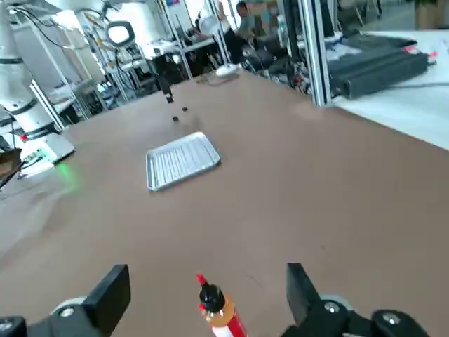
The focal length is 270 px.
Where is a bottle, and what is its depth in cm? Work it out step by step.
Location: (217, 308)
Edge pixels: (202, 315), (231, 301)
Size in the image = √((231 − 202)² + (315 − 301)²) = 32 px
True size ≈ 3.2 cm
Depth = focal length × true size ÷ size in the image = 270 × 3.2 ÷ 32 = 27.0 cm
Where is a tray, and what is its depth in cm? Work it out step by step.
Location: (189, 156)
Edge pixels: (147, 173), (213, 146)
Size in the image = √((213 − 147)² + (173 − 146)²) = 71 px
True size ≈ 20.1 cm
Depth = focal length × true size ÷ size in the image = 270 × 20.1 ÷ 71 = 76.4 cm
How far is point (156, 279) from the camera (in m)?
0.437
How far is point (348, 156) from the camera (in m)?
0.563
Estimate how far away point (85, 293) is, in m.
0.455
